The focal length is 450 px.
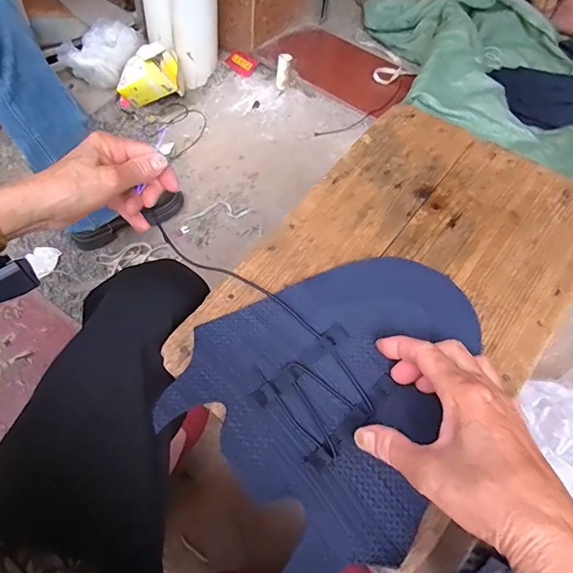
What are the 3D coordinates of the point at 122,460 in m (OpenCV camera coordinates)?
(-0.167, 0.175, 0.463)

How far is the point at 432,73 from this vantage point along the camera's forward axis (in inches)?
38.74

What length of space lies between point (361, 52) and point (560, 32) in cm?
52.9

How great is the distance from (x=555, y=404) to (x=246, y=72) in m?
0.957

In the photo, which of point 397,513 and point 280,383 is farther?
point 280,383

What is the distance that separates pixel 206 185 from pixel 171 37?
0.418m

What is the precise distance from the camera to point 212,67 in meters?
1.094

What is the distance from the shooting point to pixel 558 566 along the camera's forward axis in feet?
0.762

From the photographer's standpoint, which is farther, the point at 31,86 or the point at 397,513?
the point at 31,86

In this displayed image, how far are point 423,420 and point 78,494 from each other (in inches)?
13.06

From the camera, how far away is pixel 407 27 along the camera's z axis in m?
1.132

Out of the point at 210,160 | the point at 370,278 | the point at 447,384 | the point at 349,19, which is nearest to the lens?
the point at 447,384

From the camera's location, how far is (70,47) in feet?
3.381

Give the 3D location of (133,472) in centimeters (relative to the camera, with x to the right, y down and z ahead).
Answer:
(-15.7, 18.8, 46.8)

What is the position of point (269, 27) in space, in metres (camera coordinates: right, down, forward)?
(-0.045, -0.673, 1.127)

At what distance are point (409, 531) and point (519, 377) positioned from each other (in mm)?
142

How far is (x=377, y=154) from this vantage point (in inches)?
18.34

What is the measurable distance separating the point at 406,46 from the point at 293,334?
3.303ft

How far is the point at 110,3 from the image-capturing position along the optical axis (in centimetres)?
123.7

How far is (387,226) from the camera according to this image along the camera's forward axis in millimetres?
427

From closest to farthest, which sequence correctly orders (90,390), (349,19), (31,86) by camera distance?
1. (90,390)
2. (31,86)
3. (349,19)

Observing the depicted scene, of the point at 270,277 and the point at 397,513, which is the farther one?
the point at 270,277

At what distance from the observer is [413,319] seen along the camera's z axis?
0.383 meters
